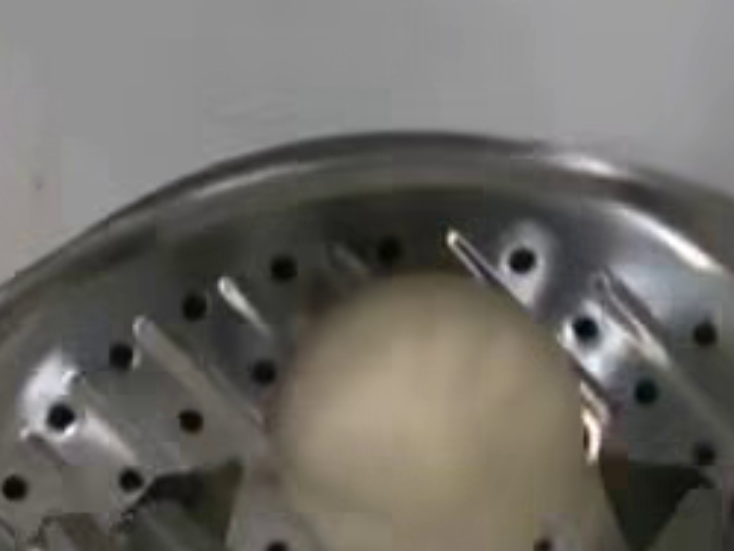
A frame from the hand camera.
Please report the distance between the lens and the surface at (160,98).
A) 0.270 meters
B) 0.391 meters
B
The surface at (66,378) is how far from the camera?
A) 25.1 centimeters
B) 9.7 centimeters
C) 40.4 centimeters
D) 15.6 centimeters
A
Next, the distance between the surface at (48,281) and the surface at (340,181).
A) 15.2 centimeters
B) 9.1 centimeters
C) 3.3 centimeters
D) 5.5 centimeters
D
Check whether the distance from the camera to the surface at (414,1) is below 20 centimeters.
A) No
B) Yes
A
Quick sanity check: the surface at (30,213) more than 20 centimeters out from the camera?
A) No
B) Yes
B
